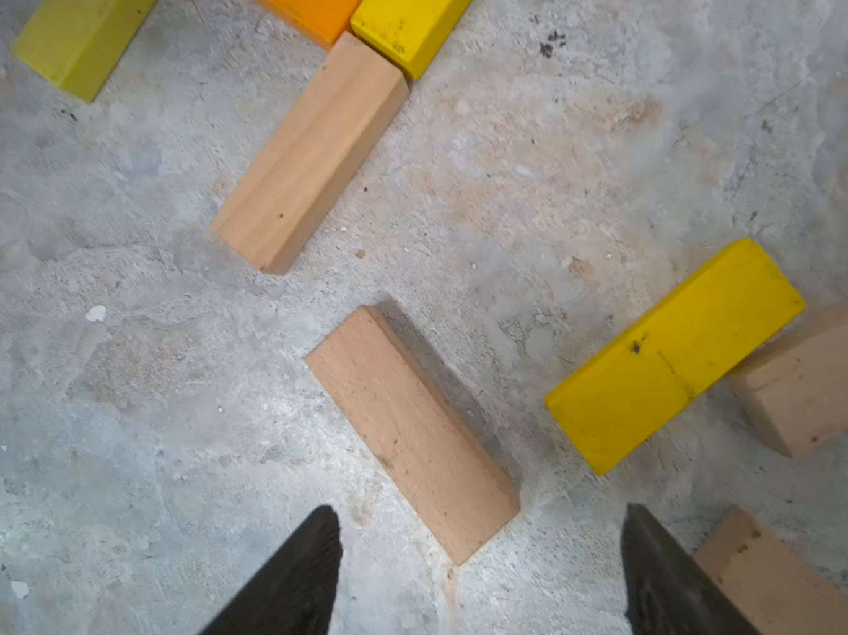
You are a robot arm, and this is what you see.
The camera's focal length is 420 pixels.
**Question:** My fingers vs the yellow block at <728, 308>: how far apart, left to right? In millimeters, please. Return JSON. Count right as positive.
**Answer:** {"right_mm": 87}

**Question:** How far above or below the gripper's pointing line is the yellow block at <728, 308> in the wrist camera image? In millimeters, please. Return JSON. Positive means up.
**Answer:** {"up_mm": 17}

